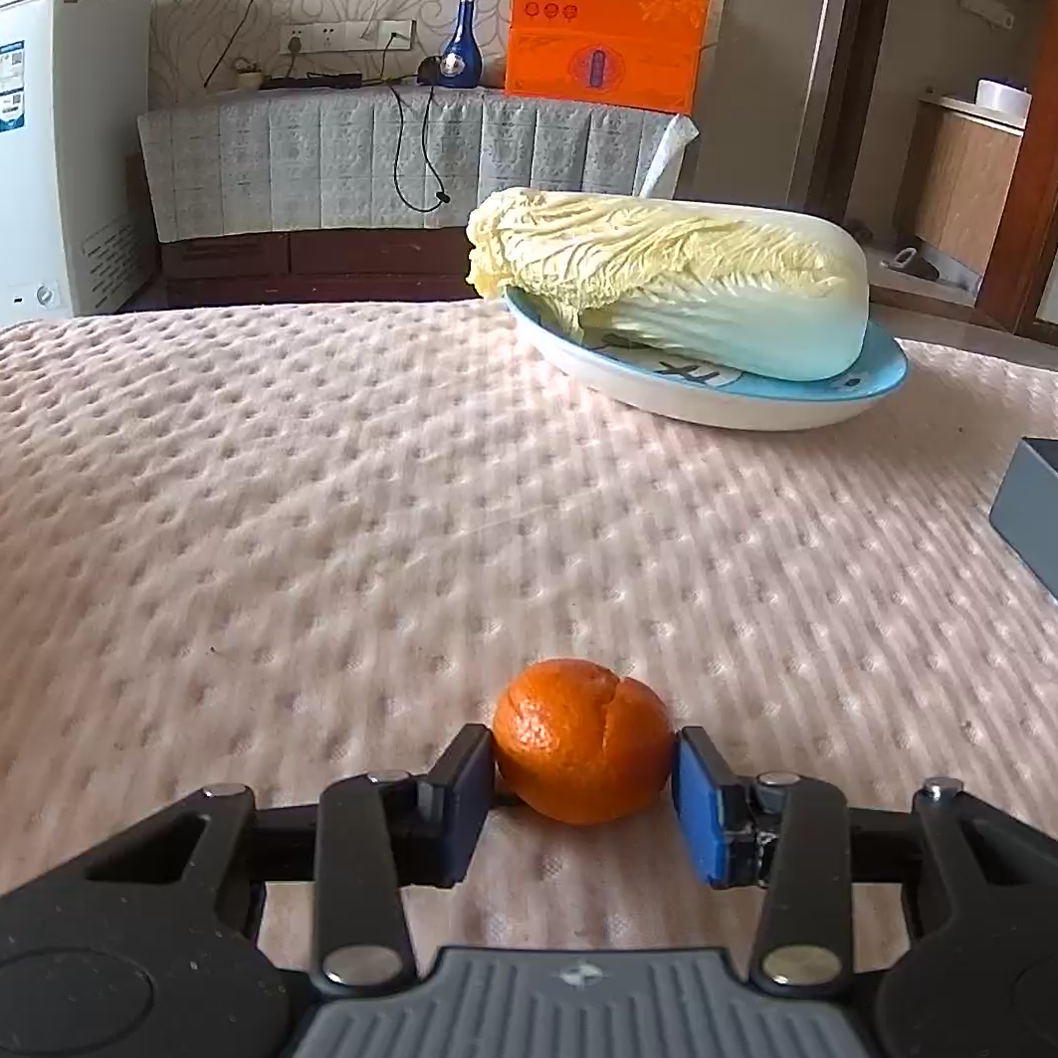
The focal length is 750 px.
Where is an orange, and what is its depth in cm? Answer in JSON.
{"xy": [583, 755], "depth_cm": 13.8}
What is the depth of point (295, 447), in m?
0.273
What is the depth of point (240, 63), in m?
1.472
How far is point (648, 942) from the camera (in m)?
0.144
